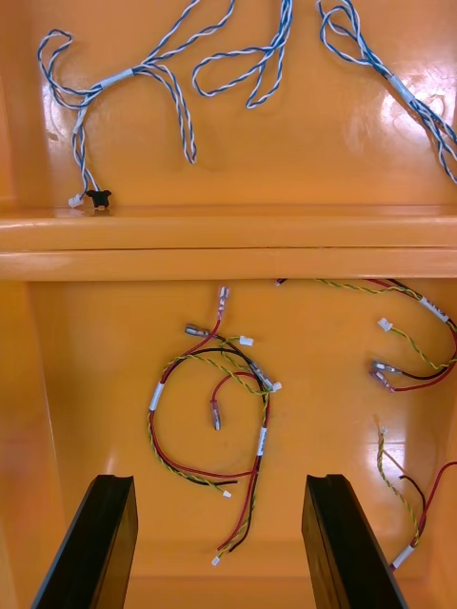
What's farther from the viewpoint: the point at (165, 140) or the point at (174, 393)?
the point at (174, 393)
Give an estimate of the distance between the point at (165, 140) and the point at (174, 393). Report lengths in cm. Roughly is fine.
approx. 17 cm
Is it the point at (296, 251) or the point at (420, 43) that's closer to the camera?
the point at (296, 251)
What's the straight distance from the point at (30, 411) over to the point at (140, 76)? Report lengths in cm. Roughly is fine.
approx. 23 cm
Quick one: depth of the point at (30, 411)? Report lengths in cm. Roughly is fine.
approx. 26 cm
Estimate the camera's range to the point at (140, 76). Report lengths in cm. Roughly is fine.
approx. 22 cm
How far away does the point at (198, 413) sit from the point where this was shot? Report lengths in cm. Roughly is fine.
approx. 28 cm
